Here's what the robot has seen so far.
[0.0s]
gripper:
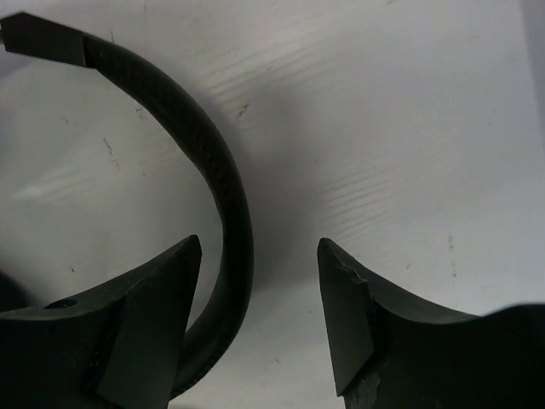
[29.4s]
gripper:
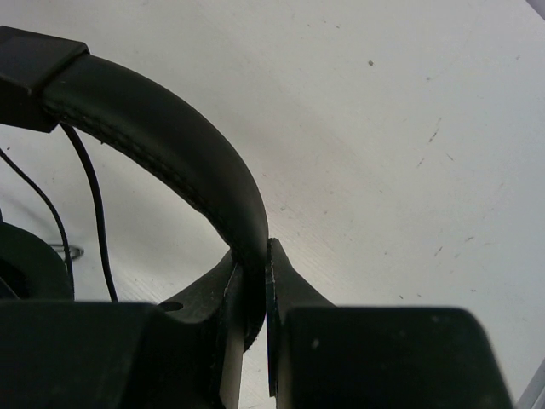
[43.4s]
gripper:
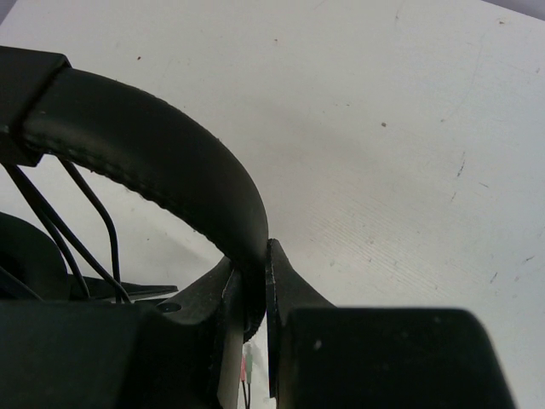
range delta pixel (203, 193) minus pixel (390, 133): -352 millimeters
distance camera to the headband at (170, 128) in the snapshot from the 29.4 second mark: 91 millimeters
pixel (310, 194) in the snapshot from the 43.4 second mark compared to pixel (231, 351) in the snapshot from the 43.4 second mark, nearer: Pixel (231, 351) in the snapshot from the 43.4 second mark
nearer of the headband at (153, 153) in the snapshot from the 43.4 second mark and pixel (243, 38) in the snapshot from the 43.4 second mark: The headband at (153, 153) in the snapshot from the 43.4 second mark
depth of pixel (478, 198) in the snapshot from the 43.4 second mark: 406 millimeters
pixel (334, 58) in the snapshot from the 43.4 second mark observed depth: 477 millimeters
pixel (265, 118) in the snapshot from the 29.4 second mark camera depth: 358 millimeters
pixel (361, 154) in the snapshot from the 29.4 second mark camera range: 373 millimeters
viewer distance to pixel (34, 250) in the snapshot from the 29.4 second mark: 173 millimeters
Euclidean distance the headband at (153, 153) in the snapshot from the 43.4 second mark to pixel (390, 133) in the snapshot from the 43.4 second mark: 414 millimeters
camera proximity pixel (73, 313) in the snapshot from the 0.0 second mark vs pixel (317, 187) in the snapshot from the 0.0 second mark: Pixel (73, 313) in the snapshot from the 0.0 second mark
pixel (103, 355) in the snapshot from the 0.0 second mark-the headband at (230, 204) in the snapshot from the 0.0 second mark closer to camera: Pixel (103, 355) in the snapshot from the 0.0 second mark
